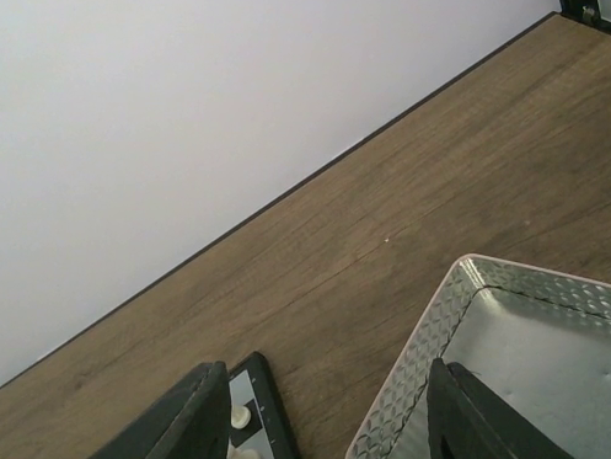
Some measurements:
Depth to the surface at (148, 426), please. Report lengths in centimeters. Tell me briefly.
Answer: The distance between the lens and the surface at (148, 426) is 6.7 cm.
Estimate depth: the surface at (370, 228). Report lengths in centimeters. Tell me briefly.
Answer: The distance from the camera to the surface at (370, 228) is 49.3 cm.
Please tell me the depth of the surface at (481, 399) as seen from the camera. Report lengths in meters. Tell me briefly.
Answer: Relative to the camera, the surface at (481, 399) sits at a depth of 0.073 m.
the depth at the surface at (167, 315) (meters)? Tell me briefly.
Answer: The z-distance from the camera to the surface at (167, 315) is 0.598 m.
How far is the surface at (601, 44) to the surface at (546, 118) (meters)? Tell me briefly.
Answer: Straight-line distance, the surface at (601, 44) to the surface at (546, 118): 0.108 m.
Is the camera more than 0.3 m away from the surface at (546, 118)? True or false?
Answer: True.
